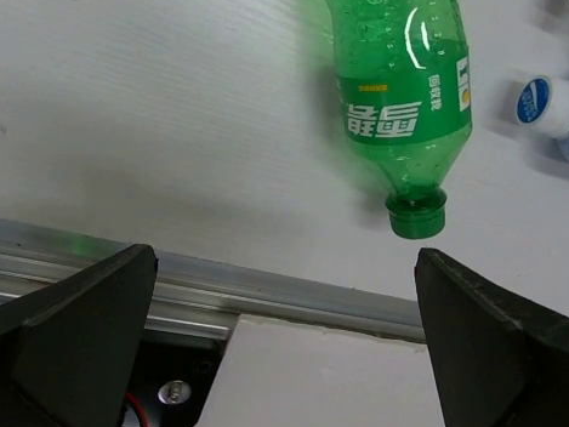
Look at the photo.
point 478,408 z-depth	9.7 cm.
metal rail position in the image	286,290
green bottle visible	Yes.
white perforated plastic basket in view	No.
